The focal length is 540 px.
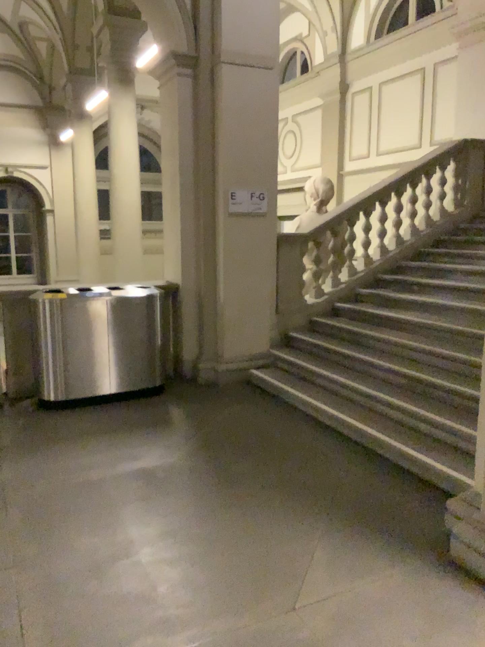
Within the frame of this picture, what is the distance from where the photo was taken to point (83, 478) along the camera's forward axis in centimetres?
339

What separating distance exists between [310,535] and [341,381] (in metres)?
2.13

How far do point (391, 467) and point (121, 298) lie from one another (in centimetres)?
268

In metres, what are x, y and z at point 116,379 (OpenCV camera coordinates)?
(-1.14, 0.57, 4.93)

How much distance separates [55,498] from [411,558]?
77.8 inches

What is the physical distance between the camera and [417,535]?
2.75 m

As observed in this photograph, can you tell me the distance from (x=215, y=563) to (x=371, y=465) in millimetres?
1464

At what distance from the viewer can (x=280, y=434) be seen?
414cm

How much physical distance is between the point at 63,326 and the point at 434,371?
10.2 feet

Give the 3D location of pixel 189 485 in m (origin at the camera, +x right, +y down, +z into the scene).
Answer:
(-0.32, 1.03, 3.30)

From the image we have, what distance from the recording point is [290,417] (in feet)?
14.8

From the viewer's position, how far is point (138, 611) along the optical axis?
87.0 inches

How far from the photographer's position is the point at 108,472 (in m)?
3.47

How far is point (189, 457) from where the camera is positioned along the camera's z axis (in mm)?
3713

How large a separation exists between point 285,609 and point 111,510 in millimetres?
1196

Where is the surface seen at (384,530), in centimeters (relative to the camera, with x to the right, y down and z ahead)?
(74, 111, 280)

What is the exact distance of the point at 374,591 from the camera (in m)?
2.33

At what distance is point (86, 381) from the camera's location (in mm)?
4820
